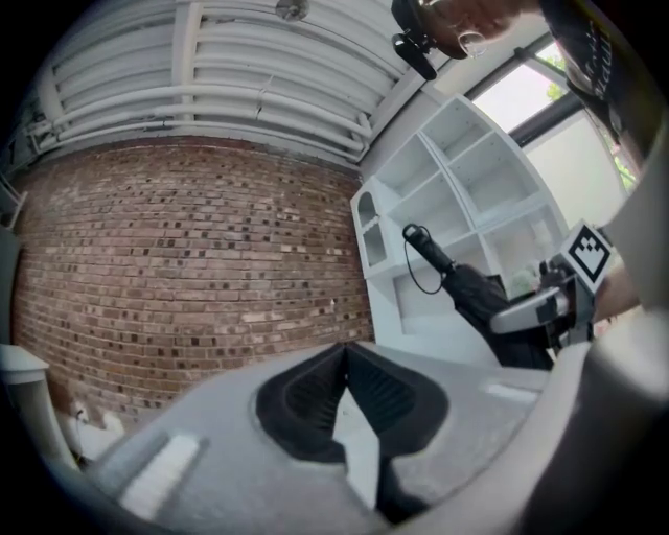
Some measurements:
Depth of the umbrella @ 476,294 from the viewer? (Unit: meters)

~0.175 m

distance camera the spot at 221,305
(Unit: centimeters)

~68.3 cm

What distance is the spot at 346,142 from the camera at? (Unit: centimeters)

~117.0 cm

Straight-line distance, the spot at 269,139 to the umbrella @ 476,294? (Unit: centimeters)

~163.5 cm

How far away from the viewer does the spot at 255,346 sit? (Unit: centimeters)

~70.5 cm

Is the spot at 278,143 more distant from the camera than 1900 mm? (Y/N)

N

